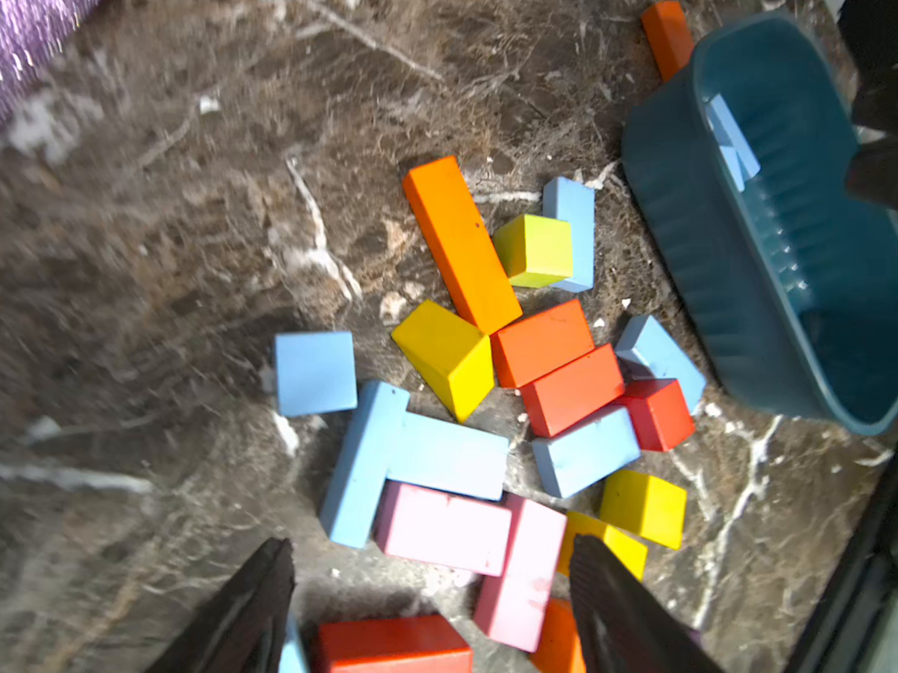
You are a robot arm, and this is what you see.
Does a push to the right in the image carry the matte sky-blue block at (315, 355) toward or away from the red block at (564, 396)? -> Toward.
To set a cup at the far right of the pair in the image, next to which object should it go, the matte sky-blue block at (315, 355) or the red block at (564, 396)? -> The red block.
